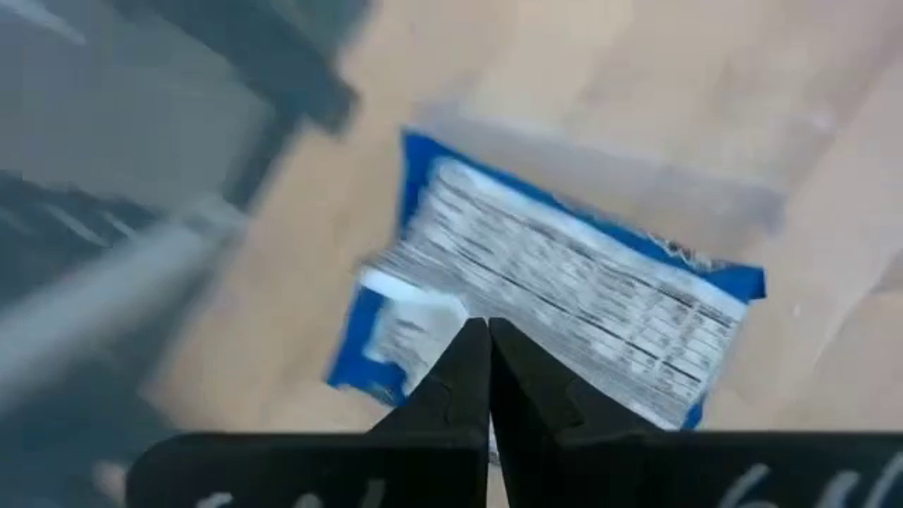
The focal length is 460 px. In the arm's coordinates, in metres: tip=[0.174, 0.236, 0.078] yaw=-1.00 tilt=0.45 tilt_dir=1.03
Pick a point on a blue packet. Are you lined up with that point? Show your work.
Blue packet: at (563, 284)
Going straight down, the gripper lands at: (511, 314)
Error right in the picture: about 0.019 m
Error up in the picture: about 0.011 m
Picture right, in the arm's axes = (cos(yaw), sin(yaw)) = (cos(-1.00), sin(-1.00)) = (0.540, -0.841)
Picture up, in the arm's axes = (-sin(yaw), cos(yaw)) = (0.841, 0.540)
Move = error right * picture right + error up * picture up = 0.019 * (0.540, -0.841) + 0.011 * (0.841, 0.540) = (0.020, -0.010) m
New position = tip + move = (0.174, 0.236) + (0.020, -0.010) = (0.194, 0.226) m
Distance to move = sqrt(0.020^2 + (-0.010)^2) = 0.022 m
Lined up (within 0.02 m)? 0.022 >= 0.02, so no
